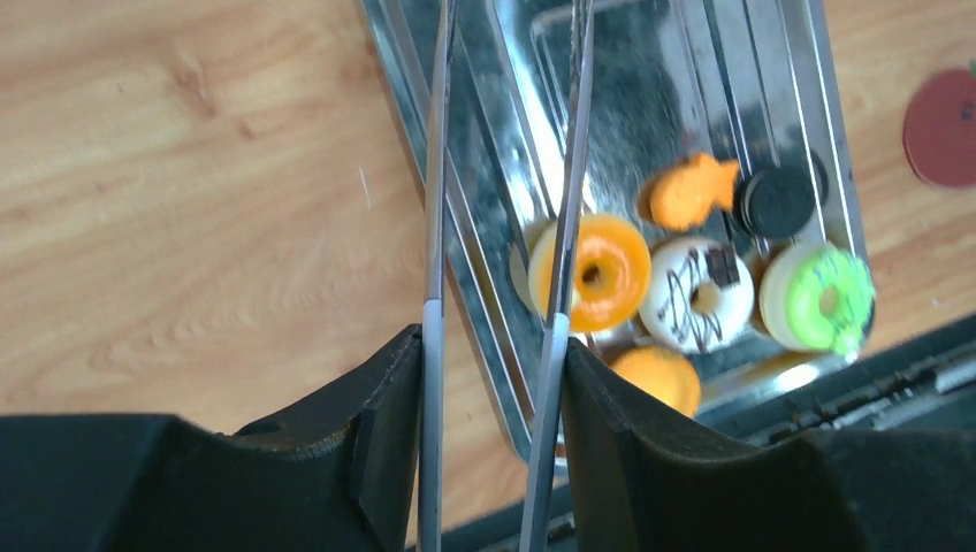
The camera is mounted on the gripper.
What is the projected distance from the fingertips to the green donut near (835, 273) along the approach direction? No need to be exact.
11 cm.
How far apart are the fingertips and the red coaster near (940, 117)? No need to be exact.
37 cm.
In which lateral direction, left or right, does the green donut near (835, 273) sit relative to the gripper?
Right.
